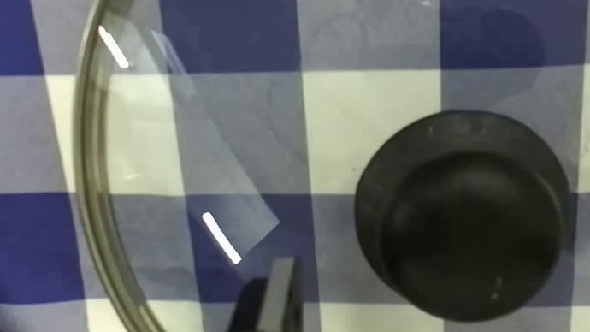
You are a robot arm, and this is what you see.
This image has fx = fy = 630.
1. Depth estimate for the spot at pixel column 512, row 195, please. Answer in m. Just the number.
0.151
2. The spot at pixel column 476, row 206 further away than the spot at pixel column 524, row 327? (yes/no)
No.
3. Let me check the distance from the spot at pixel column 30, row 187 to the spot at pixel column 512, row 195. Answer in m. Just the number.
0.166
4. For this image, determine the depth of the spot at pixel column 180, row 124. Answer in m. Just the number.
0.214
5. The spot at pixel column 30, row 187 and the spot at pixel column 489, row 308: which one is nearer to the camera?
spot at pixel column 489, row 308
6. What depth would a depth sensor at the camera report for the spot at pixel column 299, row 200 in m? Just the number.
0.213
